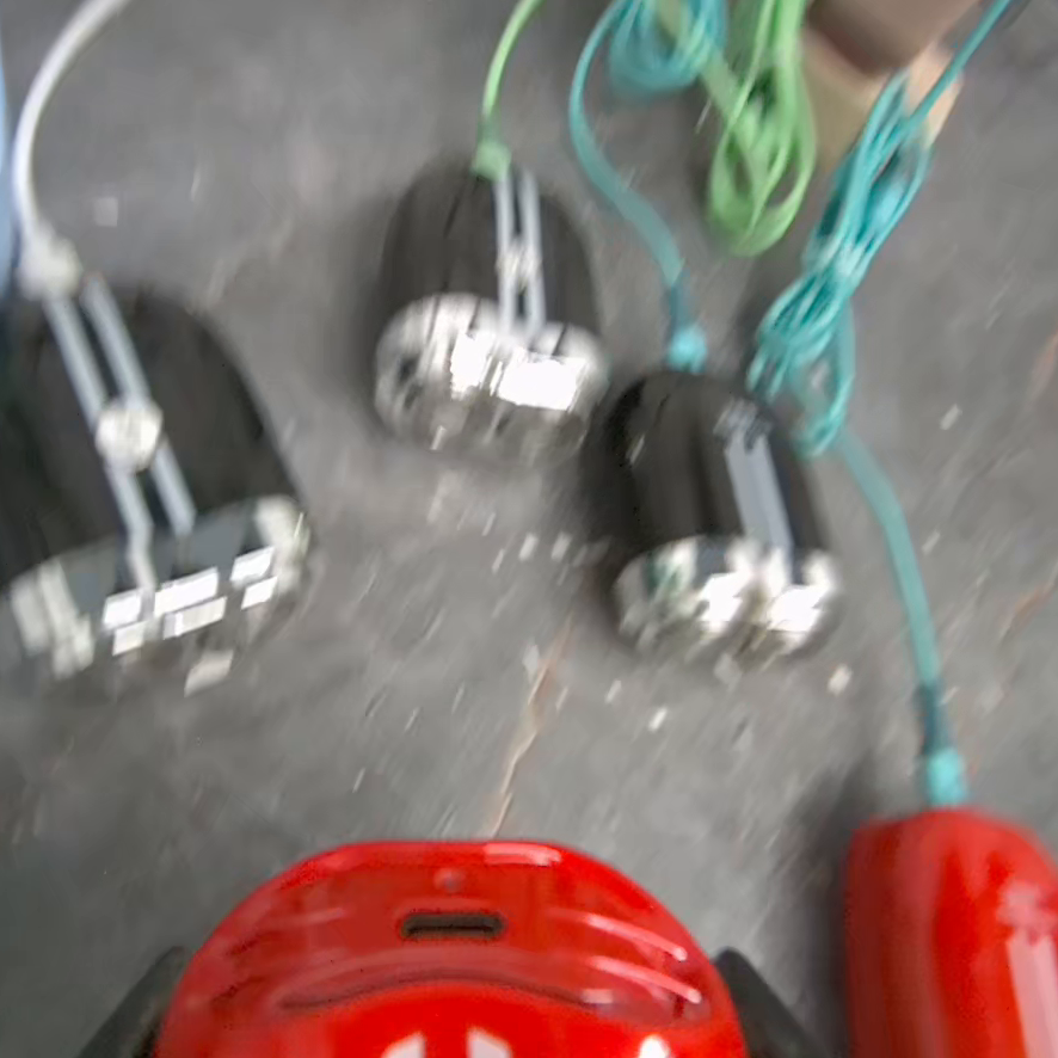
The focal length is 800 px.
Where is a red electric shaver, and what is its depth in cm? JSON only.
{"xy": [449, 1053], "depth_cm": 6.1}
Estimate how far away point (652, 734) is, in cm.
19.1
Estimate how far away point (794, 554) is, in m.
0.18
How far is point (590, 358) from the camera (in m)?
0.18
